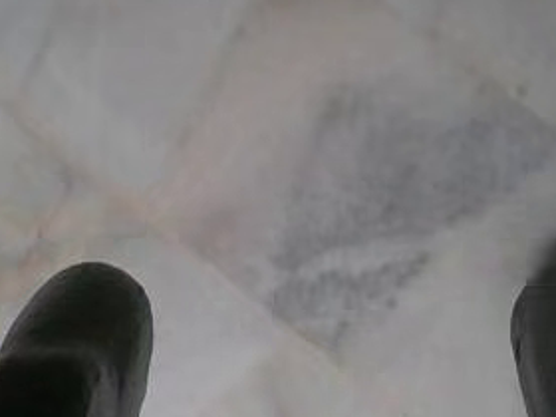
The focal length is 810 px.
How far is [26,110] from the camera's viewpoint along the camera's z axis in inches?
25.76

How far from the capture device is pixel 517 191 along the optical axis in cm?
58.3

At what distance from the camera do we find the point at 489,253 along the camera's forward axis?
23.16 inches

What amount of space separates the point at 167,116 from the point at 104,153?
0.197 ft

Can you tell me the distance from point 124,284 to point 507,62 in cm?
52.7

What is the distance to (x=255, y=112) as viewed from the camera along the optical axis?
618 millimetres

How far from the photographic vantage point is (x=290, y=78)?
2.007 feet

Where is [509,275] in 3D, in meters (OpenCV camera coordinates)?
(0.166, 0.049, 0.586)

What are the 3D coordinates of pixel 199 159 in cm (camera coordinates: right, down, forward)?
(-6.1, -3.6, 62.8)

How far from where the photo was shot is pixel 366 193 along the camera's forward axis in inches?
23.77

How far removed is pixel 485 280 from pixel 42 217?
35.0cm

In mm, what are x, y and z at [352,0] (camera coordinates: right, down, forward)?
(53, -149, 601)

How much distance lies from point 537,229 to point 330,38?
203 millimetres

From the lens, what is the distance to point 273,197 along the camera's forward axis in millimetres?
618

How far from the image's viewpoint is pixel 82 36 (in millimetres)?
642

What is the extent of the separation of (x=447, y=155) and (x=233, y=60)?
17.4cm

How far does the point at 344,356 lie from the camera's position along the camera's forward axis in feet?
2.006

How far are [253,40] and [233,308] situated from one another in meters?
0.203
